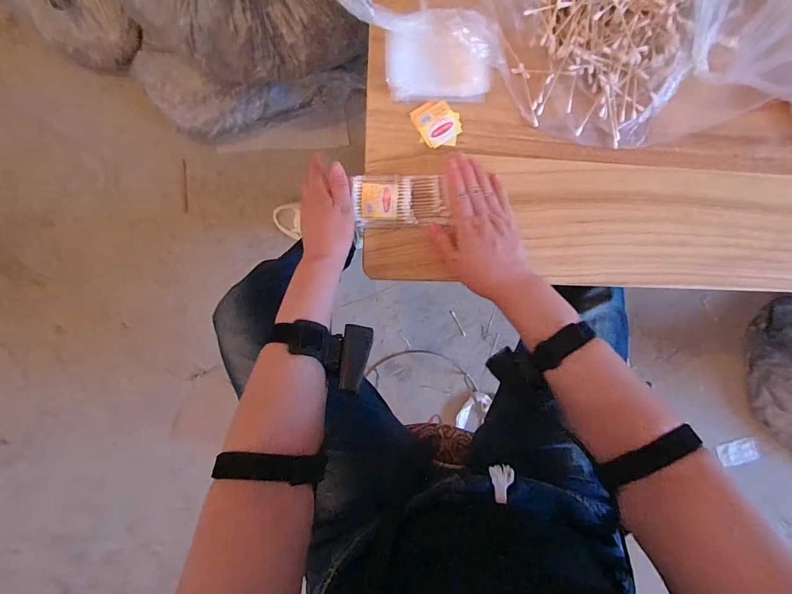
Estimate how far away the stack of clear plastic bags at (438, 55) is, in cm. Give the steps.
Opposite edges: (385, 57), (492, 57)
Physical size: about 11.7 cm
Size in pixels = 492 - 385 = 107 px
Focal length: about 370 px
Depth = focal length * physical size / size in pixels = 370 * 11.7 / 107 = 40.5 cm
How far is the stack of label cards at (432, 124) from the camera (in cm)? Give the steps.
Opposite edges: (412, 124), (461, 124)
Physical size: about 5.8 cm
Size in pixels = 461 - 412 = 49 px
Depth = focal length * physical size / size in pixels = 370 * 5.8 / 49 = 43.8 cm
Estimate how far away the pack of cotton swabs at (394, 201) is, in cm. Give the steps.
Opposite edges: (353, 202), (445, 199)
Physical size: about 11.0 cm
Size in pixels = sqrt((445 - 353)^2 + (202 - 199)^2) = 92 px
Depth = focal length * physical size / size in pixels = 370 * 11.0 / 92 = 44.2 cm
